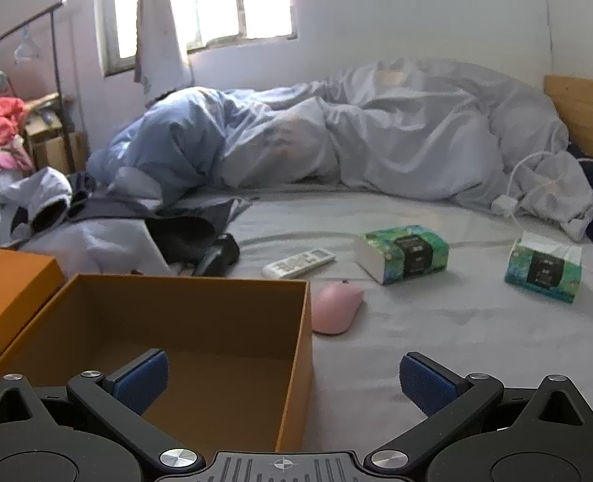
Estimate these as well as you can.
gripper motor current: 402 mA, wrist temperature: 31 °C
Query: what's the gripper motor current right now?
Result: the gripper motor current is 402 mA.
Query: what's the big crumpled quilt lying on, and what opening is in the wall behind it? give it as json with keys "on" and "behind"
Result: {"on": "bed", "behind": "window"}
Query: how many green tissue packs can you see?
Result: two of them
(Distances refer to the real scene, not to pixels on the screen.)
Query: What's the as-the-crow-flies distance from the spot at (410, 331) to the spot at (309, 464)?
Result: Straight line: 382 mm.
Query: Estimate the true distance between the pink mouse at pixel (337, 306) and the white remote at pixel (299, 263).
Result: roughly 133 mm
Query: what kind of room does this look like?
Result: it looks like a bedroom, with a messy bed by a window.
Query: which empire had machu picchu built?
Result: the inca empire
